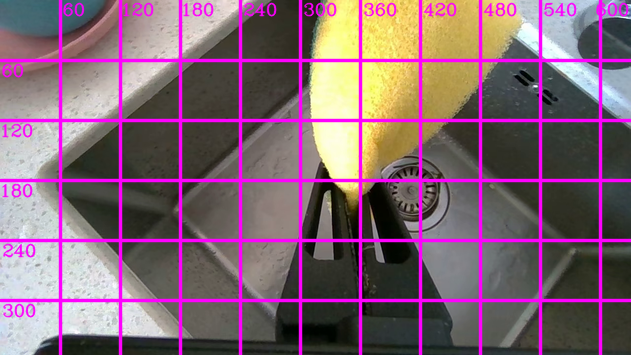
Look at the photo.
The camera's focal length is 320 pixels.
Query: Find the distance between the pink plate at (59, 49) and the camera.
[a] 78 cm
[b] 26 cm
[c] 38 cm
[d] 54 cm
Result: [b]
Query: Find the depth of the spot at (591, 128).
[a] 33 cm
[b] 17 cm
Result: [a]
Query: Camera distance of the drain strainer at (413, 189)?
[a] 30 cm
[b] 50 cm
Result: [b]
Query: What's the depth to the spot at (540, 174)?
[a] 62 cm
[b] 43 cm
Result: [b]
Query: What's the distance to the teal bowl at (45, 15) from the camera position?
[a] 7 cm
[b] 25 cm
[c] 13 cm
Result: [b]
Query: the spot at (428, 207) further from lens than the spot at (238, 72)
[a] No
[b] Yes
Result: [b]
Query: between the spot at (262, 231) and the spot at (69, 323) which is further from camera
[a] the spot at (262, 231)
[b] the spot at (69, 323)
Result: [a]
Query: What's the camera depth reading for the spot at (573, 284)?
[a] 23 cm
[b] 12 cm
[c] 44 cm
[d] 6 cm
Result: [c]
